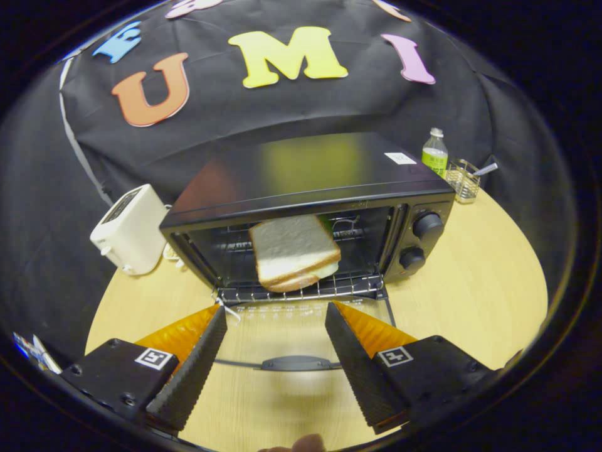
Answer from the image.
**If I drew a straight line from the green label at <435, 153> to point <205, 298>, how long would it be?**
Roughly 57.2 centimeters in a straight line.

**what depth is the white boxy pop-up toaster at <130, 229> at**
Maybe 31.4 centimeters.

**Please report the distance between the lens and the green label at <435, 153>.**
About 34.4 centimeters.

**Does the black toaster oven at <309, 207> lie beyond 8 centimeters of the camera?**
yes

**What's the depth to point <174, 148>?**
Maybe 51.4 centimeters.

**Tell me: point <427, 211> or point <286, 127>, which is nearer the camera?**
Point <427, 211> is the nearer one.

